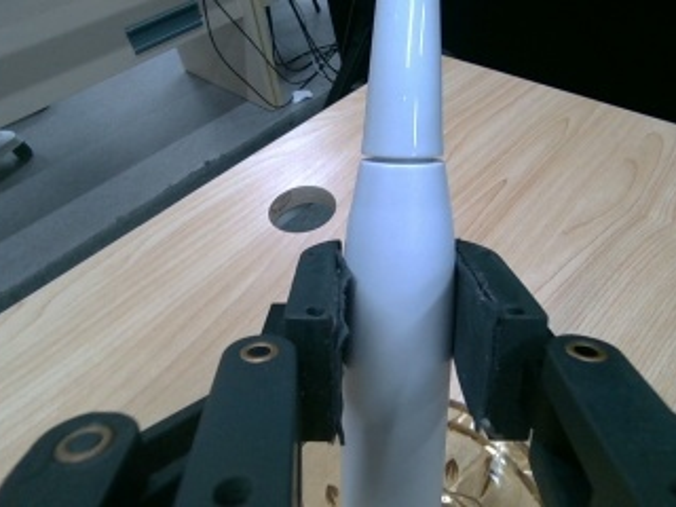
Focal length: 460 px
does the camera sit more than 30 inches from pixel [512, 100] no
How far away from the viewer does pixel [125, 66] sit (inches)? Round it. 47 inches
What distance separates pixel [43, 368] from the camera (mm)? 269 millimetres
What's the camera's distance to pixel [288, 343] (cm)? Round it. 7 centimetres
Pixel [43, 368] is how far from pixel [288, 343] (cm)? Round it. 26 centimetres
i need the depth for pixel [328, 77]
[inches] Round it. 66 inches
